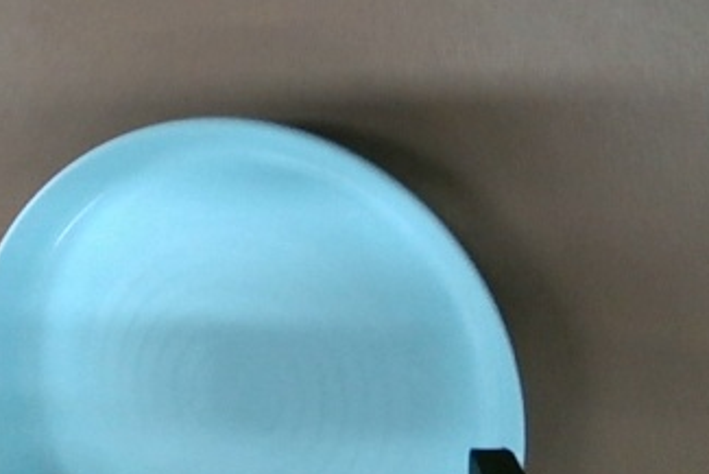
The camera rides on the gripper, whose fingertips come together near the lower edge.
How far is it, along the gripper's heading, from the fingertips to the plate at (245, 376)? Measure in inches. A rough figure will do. Around 5 in to go.
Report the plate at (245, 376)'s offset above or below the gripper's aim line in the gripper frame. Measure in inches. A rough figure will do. Shift 1 in down.
